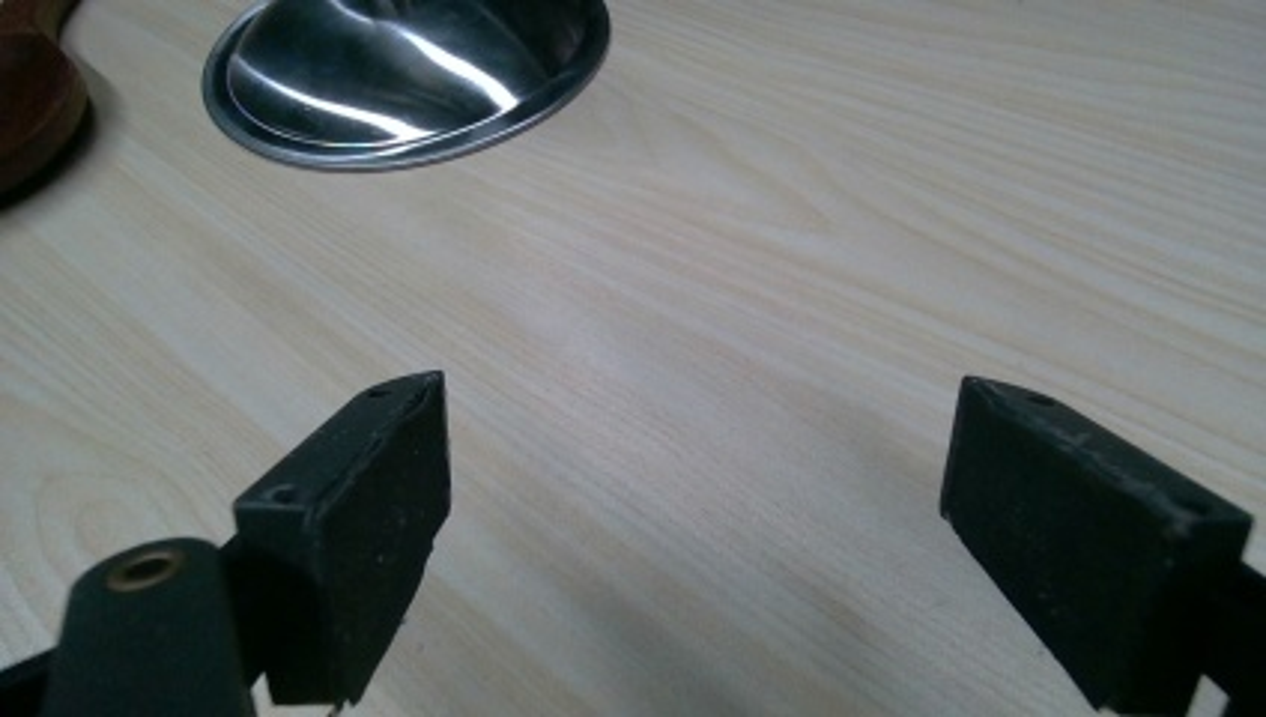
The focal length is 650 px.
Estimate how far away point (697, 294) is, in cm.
17.0
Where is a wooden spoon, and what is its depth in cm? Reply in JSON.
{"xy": [40, 82], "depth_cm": 21.3}
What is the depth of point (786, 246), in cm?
17.8
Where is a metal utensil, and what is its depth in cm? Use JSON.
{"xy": [350, 82], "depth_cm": 22.1}
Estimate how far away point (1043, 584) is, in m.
0.076
